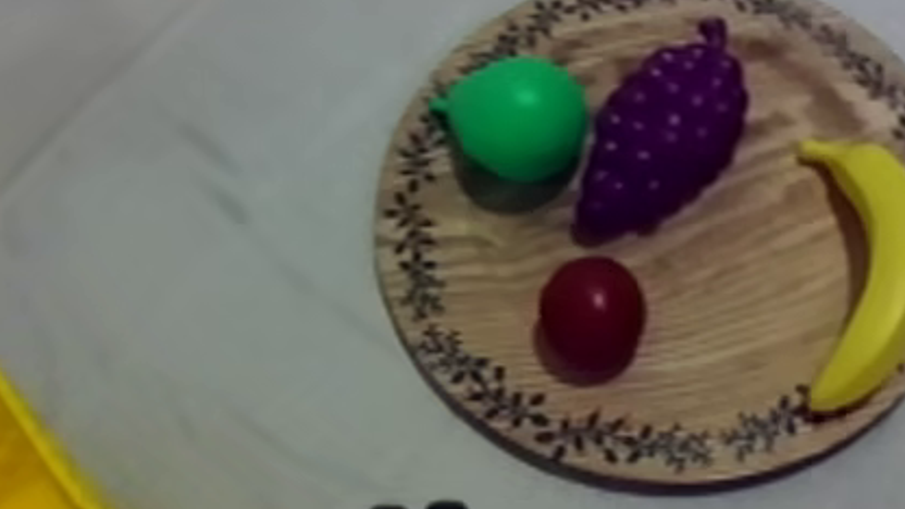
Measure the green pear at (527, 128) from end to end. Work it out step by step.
Physical span ≈ 6.8 cm
Opposite edges: (484, 66), (559, 173)
Span in the image = √((559 - 484)² + (173 - 66)²) = 131 px
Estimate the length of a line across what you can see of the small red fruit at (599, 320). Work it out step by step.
Physical span ≈ 4.9 cm
Opposite edges: (538, 320), (645, 320)
Span in the image = 645 - 538 = 107 px
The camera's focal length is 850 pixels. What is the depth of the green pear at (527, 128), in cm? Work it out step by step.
Depth = focal length · physical span / span in the image = 850 · 6.8 / 131 = 44.1 cm
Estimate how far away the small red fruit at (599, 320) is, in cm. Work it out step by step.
Depth = focal length · physical span / span in the image = 850 · 4.9 / 107 = 38.9 cm
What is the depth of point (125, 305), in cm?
50.9
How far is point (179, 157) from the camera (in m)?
0.545
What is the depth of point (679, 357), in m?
0.389
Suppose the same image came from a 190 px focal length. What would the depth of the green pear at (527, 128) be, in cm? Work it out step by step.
Depth = focal length · physical span / span in the image = 190 · 6.8 / 131 = 9.9 cm
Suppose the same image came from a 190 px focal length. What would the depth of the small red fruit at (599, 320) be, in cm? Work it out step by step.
Depth = focal length · physical span / span in the image = 190 · 4.9 / 107 = 8.7 cm
